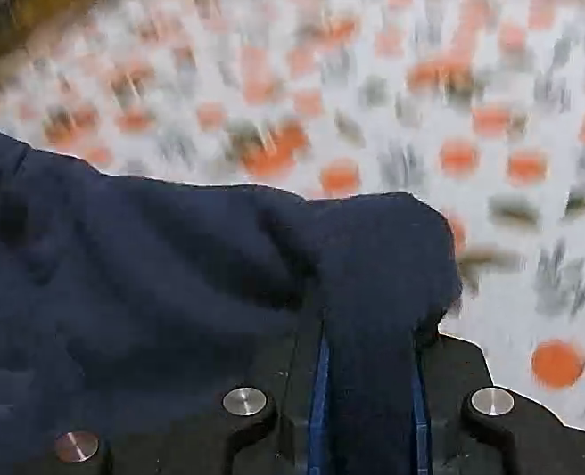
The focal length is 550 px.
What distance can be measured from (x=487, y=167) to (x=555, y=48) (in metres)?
0.144

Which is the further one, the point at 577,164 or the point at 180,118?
the point at 180,118

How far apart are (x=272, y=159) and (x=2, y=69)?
36.5cm

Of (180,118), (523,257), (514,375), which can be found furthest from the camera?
(180,118)

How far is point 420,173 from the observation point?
11.38 inches

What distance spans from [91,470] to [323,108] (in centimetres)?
30.4

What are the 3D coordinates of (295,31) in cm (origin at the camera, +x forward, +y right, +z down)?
(43.6, 0.0, -16.2)

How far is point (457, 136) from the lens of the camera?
0.306 metres

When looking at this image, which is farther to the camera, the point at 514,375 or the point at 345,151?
the point at 345,151

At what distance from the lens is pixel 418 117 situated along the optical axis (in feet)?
1.069

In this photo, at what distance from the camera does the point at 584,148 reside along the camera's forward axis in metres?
0.276

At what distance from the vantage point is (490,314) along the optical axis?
8.59 inches

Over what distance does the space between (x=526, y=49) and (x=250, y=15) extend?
9.51 inches

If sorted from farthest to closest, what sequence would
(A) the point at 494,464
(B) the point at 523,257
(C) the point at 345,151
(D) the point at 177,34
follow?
(D) the point at 177,34, (C) the point at 345,151, (B) the point at 523,257, (A) the point at 494,464

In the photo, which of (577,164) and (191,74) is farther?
(191,74)

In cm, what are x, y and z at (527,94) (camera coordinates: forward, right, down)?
(32.3, 14.3, -8.6)

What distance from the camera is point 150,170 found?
0.346m

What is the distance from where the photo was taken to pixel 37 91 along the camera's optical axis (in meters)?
0.462

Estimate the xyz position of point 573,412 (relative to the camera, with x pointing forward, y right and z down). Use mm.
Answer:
(180, 97, 65)

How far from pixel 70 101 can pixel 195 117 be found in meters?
0.132

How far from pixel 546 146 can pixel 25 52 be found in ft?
1.657

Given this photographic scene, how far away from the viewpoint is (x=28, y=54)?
0.526m

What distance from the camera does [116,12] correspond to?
0.552 metres
